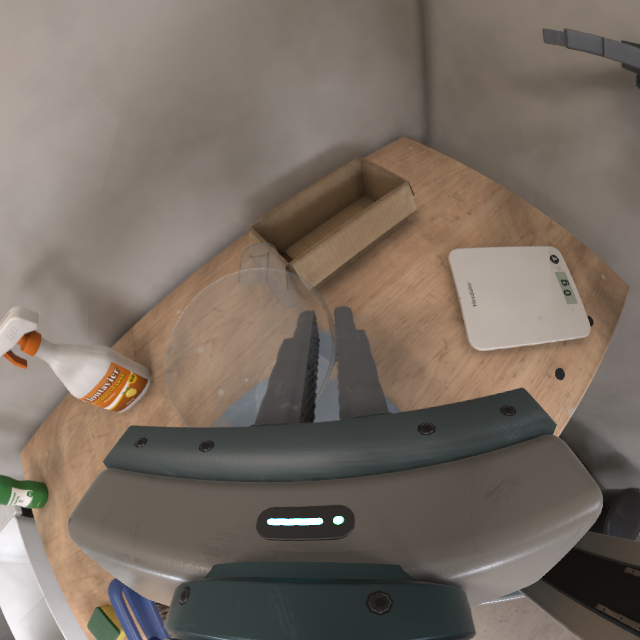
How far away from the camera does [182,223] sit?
1.474 feet

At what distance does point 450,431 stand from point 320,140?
1.902 ft

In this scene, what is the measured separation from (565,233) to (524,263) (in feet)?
0.550

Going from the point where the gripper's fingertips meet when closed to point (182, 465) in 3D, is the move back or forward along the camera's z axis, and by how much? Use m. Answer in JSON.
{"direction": "back", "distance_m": 0.143}

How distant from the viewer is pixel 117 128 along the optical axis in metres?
0.272

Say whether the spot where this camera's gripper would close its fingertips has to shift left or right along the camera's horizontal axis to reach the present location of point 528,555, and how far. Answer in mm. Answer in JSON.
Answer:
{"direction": "right", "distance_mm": 34}

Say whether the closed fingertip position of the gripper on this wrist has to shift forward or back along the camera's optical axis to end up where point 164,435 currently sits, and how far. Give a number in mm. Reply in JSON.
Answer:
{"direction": "back", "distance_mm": 131}

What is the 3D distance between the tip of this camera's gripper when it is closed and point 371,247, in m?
0.296

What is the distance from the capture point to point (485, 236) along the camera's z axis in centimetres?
44.1

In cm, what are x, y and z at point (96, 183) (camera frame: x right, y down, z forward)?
(-31.6, -19.3, 30.3)

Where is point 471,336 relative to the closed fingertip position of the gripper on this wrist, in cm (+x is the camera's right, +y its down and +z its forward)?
(19.5, 1.9, 14.6)

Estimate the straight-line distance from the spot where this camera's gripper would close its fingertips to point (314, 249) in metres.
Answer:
0.194

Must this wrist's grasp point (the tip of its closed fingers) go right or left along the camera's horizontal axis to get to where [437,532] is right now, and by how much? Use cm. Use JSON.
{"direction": "right", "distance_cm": 1.6}

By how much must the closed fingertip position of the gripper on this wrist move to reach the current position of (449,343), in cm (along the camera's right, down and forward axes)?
(17.1, 2.9, 16.7)

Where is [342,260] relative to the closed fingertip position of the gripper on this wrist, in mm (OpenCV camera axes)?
(26, -86, 196)

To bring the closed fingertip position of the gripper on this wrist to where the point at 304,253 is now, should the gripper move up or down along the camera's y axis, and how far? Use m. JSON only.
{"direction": "up", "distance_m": 0.089}

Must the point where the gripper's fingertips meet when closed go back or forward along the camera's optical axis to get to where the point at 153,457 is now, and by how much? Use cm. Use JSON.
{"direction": "back", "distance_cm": 14.1}

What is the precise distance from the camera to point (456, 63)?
422mm

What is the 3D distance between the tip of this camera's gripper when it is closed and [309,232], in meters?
0.340

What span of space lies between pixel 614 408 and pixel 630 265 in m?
0.537
